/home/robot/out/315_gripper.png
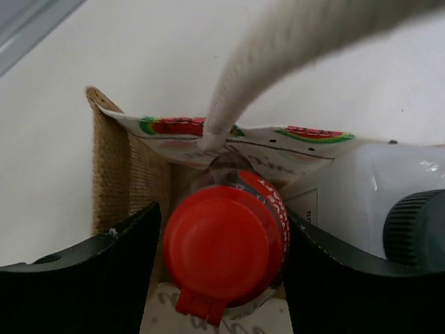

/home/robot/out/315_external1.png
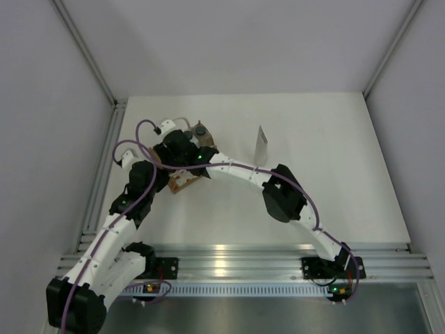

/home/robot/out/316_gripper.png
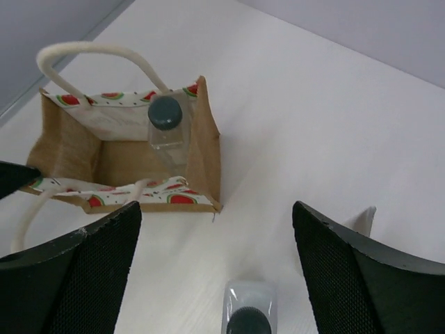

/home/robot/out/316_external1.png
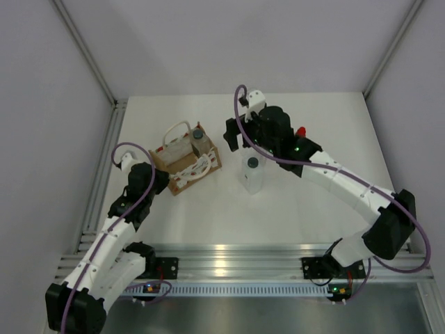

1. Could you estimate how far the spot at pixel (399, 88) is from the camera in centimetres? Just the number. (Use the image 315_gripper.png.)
28.0
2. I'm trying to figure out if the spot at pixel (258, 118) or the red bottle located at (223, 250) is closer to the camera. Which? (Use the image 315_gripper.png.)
red bottle located at (223, 250)
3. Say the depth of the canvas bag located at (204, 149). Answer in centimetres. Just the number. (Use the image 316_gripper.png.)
35.6
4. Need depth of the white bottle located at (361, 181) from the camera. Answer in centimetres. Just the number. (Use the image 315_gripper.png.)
10.2
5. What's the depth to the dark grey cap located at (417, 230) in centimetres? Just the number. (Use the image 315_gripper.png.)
8.1
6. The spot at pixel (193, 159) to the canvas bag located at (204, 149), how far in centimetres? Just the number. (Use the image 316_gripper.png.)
6.0
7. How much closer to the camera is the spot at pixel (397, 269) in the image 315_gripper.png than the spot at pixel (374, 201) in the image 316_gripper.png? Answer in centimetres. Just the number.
34.3
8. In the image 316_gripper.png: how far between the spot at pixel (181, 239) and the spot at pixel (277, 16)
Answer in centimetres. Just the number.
47.7
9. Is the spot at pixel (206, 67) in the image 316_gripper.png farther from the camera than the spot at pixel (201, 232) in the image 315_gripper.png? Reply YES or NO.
YES.
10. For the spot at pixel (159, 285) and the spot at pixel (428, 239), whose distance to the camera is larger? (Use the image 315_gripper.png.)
spot at pixel (159, 285)
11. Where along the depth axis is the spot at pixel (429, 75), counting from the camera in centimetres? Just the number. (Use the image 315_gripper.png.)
28.3
